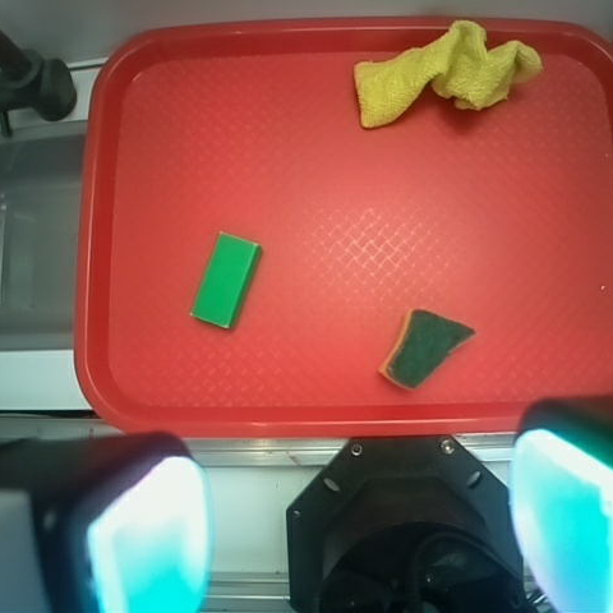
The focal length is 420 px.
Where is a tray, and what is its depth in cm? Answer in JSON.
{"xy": [359, 415], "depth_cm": 28.6}
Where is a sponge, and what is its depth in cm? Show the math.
Location: (424, 348)
Edges: (385, 377), (447, 319)
Apparent size = √((447 - 385)² + (377 - 319)²) = 85 px
Physical size ≈ 5.6 cm
Distance = focal length × physical size / apparent size = 420 × 5.6 / 85 = 27.7 cm
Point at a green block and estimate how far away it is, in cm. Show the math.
Location: (225, 279)
Edges: (211, 323), (241, 239)
Apparent size = √((241 - 211)² + (323 - 239)²) = 89 px
Physical size ≈ 6.1 cm
Distance = focal length × physical size / apparent size = 420 × 6.1 / 89 = 28.8 cm
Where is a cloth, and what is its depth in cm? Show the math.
Location: (446, 72)
Edges: (354, 84), (538, 53)
Apparent size = √((538 - 354)² + (84 - 53)²) = 187 px
Physical size ≈ 13.0 cm
Distance = focal length × physical size / apparent size = 420 × 13.0 / 187 = 29.2 cm
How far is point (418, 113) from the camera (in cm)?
31.4
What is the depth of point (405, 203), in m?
0.307
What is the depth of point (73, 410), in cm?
29.5
